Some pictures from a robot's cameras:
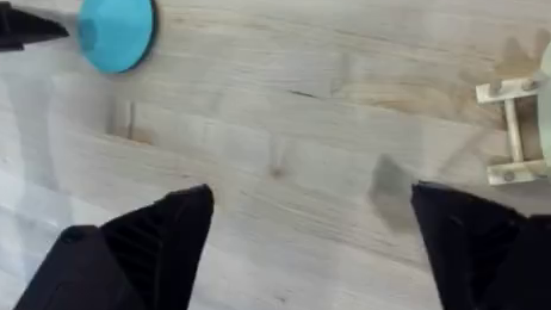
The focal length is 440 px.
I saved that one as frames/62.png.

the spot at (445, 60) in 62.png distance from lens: 15 inches.
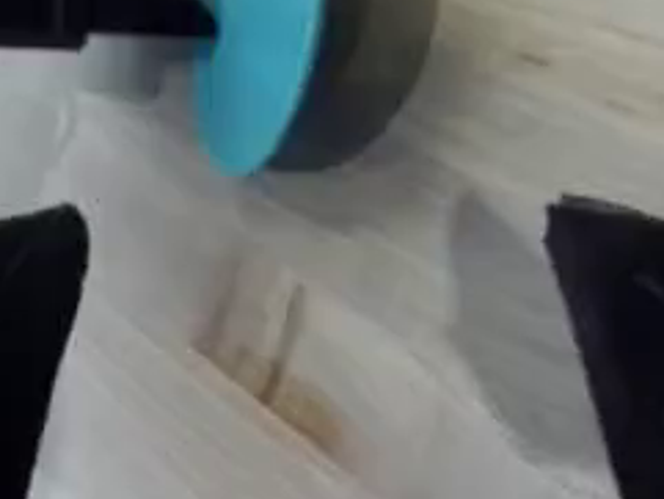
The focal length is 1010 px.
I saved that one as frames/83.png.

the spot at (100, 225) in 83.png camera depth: 16 inches.
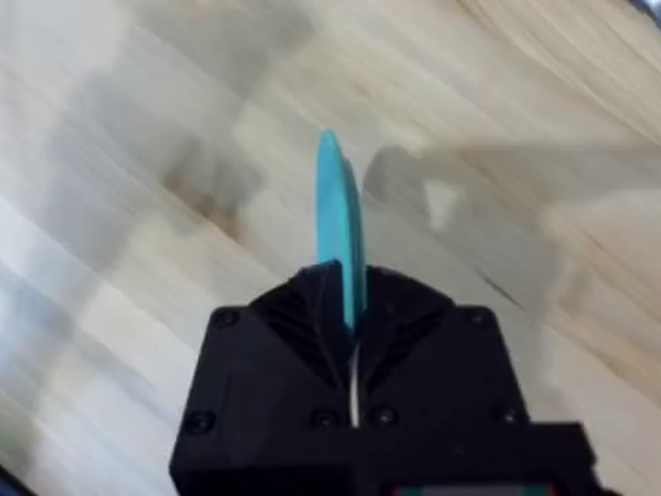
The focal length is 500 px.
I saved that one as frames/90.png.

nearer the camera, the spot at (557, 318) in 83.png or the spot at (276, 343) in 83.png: The spot at (557, 318) in 83.png.
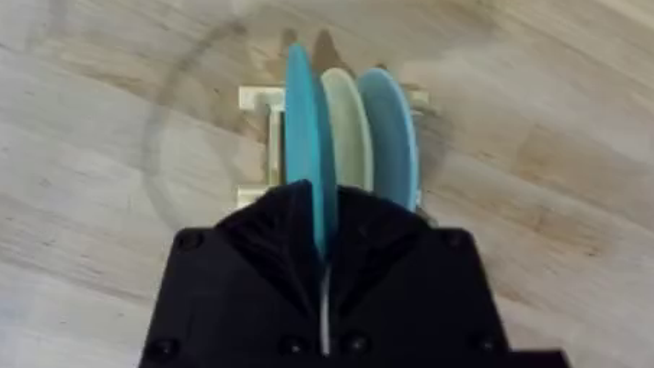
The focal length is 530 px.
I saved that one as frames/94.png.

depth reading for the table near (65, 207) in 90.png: 16 inches.
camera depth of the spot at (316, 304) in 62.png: 17 inches.
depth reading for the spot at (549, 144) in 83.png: 12 inches.
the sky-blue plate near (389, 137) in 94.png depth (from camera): 10 inches.
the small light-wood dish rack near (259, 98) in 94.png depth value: 13 inches.
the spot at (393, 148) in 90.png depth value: 14 inches.
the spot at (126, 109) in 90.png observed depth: 15 inches.
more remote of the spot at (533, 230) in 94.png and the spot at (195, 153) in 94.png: The spot at (533, 230) in 94.png.
